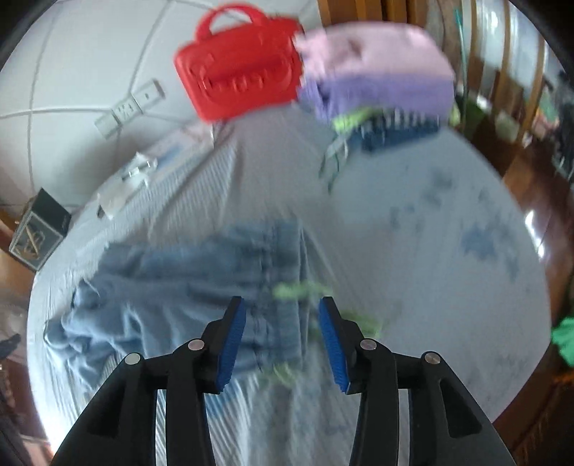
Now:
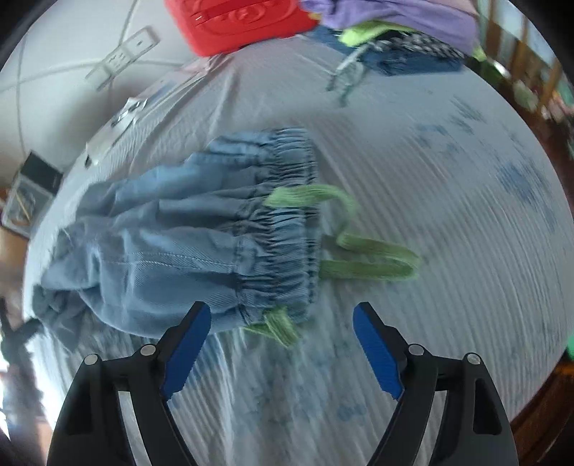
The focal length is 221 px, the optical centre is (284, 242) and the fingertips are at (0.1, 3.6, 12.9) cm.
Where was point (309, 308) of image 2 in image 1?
[302, 359]
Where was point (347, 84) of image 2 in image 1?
[334, 172]
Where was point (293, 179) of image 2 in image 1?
[290, 267]
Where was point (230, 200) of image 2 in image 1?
[246, 288]
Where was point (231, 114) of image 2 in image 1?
[238, 197]
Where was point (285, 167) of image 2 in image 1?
[284, 257]
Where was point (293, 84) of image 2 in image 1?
[290, 169]
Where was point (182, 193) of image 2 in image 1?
[206, 274]
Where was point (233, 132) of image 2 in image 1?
[242, 220]
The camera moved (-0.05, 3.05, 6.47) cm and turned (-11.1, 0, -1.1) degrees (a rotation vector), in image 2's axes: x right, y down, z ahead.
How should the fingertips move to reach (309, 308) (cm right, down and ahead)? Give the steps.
Same point in image 1: (302, 359)
Lens distortion: too large to triangulate
Depth ~ 13.6 cm
Right of the camera ~ 1.6 cm
Down from the camera ~ 4.2 cm
Offset = (right, down, depth) - fingertips = (1.6, 4.2, 13.6) - (0.1, 3.6, 12.9) = (1.5, 0.6, 0.7) cm
If I closed now, would that point be between the fingertips? maybe
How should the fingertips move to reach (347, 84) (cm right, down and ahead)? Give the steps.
Same point in image 1: (334, 172)
Lens distortion: too large to triangulate
Depth ~ 20.7 cm
Right of the camera ~ 7.6 cm
Down from the camera ~ -18.9 cm
Offset = (right, down, depth) - fingertips = (7.6, -18.9, 20.7) - (0.1, 3.6, 12.9) = (7.5, -22.5, 7.8) cm
If I closed now, would that point be between the fingertips? no
